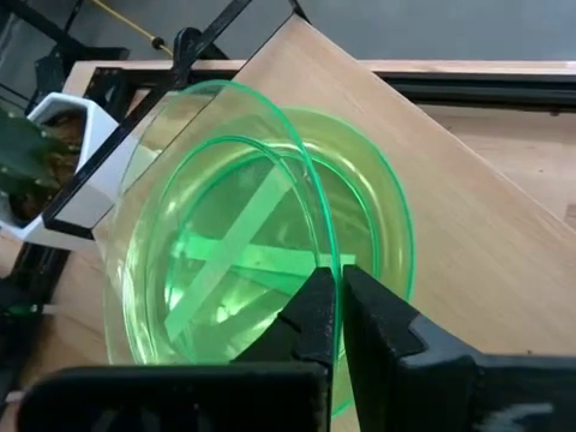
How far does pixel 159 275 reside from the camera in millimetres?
204

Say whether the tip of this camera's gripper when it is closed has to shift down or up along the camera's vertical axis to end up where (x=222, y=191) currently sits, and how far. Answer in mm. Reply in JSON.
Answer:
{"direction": "up", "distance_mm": 31}

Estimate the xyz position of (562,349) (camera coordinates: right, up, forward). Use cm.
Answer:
(9.6, -4.7, 13.2)

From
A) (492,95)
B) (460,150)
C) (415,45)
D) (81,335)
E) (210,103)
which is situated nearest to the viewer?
(460,150)

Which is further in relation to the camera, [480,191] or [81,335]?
[81,335]

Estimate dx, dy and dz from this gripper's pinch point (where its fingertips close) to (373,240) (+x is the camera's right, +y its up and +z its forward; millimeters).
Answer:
(22, 9, 53)

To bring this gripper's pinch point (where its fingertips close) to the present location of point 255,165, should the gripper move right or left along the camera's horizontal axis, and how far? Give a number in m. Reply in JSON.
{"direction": "left", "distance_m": 0.030}

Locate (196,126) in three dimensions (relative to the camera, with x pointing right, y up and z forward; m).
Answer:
(-0.053, 0.051, 0.226)

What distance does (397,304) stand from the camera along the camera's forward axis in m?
0.079

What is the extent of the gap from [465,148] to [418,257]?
2.09 inches

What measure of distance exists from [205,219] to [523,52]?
52.61 inches

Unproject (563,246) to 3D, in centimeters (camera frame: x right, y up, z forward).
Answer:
(10.4, -1.1, 14.2)

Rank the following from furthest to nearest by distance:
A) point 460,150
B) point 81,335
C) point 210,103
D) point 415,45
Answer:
1. point 415,45
2. point 81,335
3. point 210,103
4. point 460,150

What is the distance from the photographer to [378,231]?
162 mm

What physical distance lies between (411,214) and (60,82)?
8.676 ft

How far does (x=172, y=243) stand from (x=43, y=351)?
394 millimetres

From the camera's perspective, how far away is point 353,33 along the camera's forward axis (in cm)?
151.1

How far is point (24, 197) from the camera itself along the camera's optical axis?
1.117 feet

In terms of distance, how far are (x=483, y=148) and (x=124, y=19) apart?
257.5 centimetres

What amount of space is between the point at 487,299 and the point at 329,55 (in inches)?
5.91

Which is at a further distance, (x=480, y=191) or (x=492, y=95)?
(x=492, y=95)

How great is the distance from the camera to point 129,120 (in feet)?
0.765

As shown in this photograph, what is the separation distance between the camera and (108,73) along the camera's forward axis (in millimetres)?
559

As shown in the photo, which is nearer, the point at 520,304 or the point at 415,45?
the point at 520,304

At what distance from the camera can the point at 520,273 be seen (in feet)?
0.476

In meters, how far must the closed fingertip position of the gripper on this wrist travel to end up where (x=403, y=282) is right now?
0.057

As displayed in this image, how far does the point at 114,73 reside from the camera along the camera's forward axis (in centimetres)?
55.0
